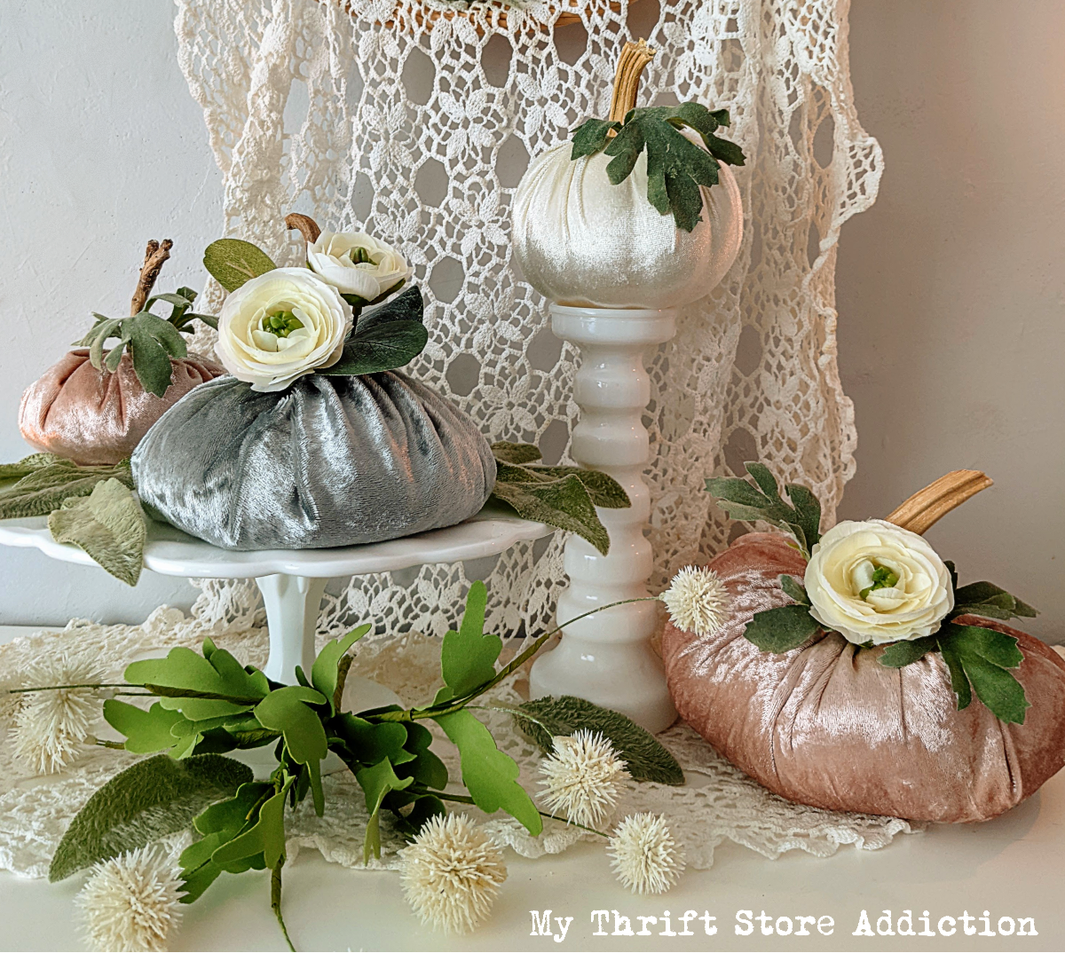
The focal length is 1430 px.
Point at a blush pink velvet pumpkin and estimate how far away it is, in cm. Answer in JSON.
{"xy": [101, 405], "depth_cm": 77.6}
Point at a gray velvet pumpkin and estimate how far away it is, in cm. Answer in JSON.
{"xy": [315, 463], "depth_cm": 66.9}
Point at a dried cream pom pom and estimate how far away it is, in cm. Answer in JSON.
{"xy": [57, 712], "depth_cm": 73.3}
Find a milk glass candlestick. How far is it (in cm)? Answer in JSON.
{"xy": [628, 563], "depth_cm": 83.6}
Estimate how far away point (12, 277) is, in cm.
96.3
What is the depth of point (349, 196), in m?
0.895
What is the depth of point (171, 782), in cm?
69.9
